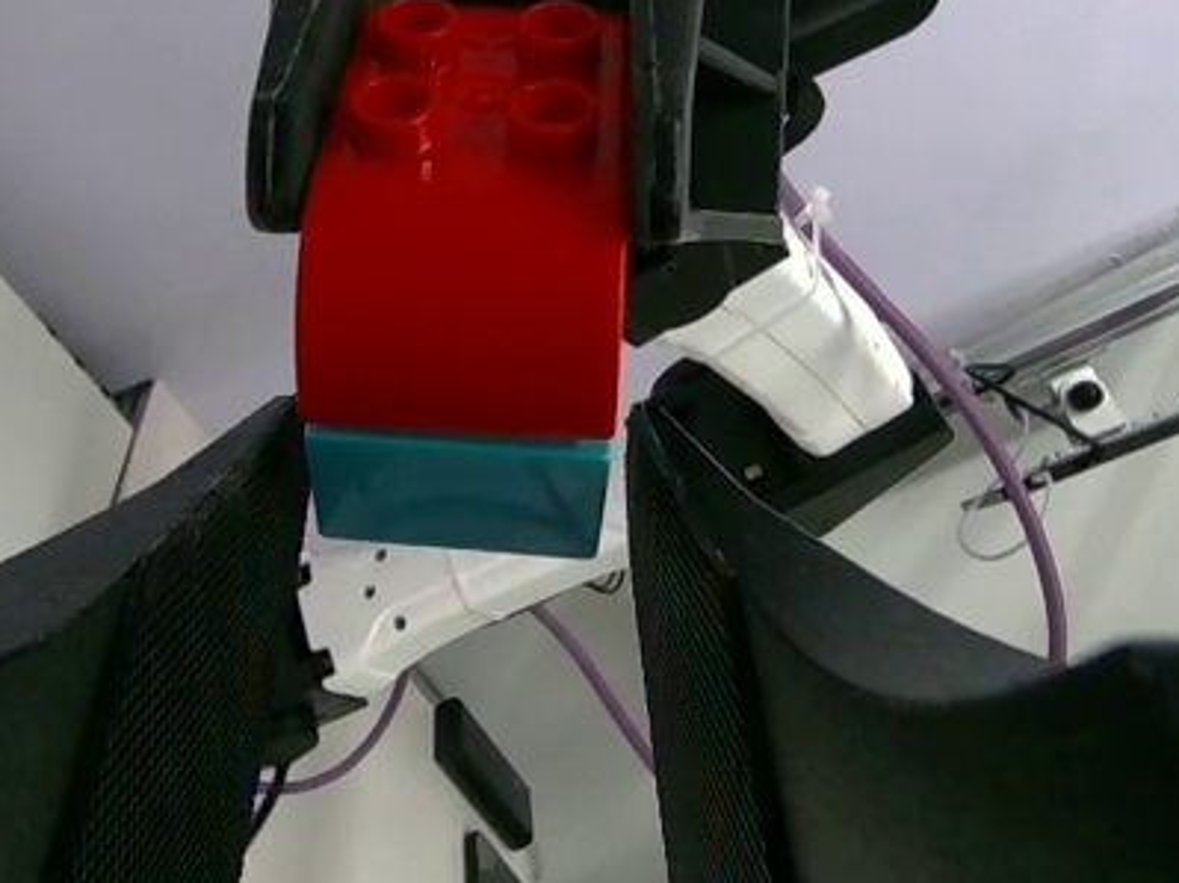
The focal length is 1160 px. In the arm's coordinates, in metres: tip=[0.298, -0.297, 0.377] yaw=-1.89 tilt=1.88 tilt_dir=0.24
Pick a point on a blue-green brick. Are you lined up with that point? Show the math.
Blue-green brick: pixel (453, 488)
Where the gripper would land, going straight down: left of the image
Error right in the image ≈ -0.003 m
Error up in the image ≈ -0.028 m
Image right, in the arm's axes = (cos(yaw), sin(yaw)) = (cos(-1.89), sin(-1.89)) = (-0.314, -0.949)
Image up, in the arm's axes = (-sin(yaw), cos(yaw)) = (0.949, -0.314)
Move = error right × image right + error up × image up = -0.003 × (-0.314, -0.949) + (-0.028) × (0.949, -0.314) = (-0.026, 0.012) m
New position = tip + move = (0.298, -0.297) + (-0.026, 0.012) = (0.272, -0.285) m
Distance to move = √((-0.026)² + 0.012²) = 0.029 m
Lined up (within 0.02 m)? 0.029 ≥ 0.02, so no
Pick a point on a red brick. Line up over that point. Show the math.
Red brick: pixel (459, 276)
Where the gripper would land, going straight down: left of the image
Error right in the image ≈ -0.023 m (measured parallel to the ground, though from here the point appears right of the landing spot)
Error up in the image ≈ -0.034 m
Image right, in the arm's axes = (cos(yaw), sin(yaw)) = (cos(-1.89), sin(-1.89)) = (-0.314, -0.949)
Image up, in the arm's axes = (-sin(yaw), cos(yaw)) = (0.949, -0.314)
Move = error right × image right + error up × image up = -0.023 × (-0.314, -0.949) + (-0.034) × (0.949, -0.314) = (-0.025, 0.033) m
New position = tip + move = (0.298, -0.297) + (-0.025, 0.033) = (0.273, -0.264) m
Distance to move = √((-0.025)² + 0.033²) = 0.041 m
Lined up already (within 0.02 m)? 0.041 ≥ 0.02, so no
